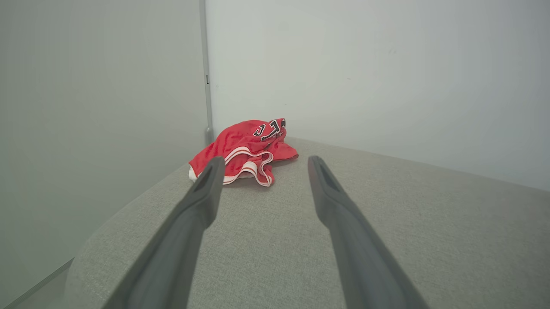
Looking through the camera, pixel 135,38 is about 55 cm away.
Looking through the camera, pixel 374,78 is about 65 cm away.
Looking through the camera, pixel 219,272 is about 24 cm away.
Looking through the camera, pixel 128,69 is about 55 cm away.
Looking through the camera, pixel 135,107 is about 59 cm away.
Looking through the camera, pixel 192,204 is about 8 cm away.
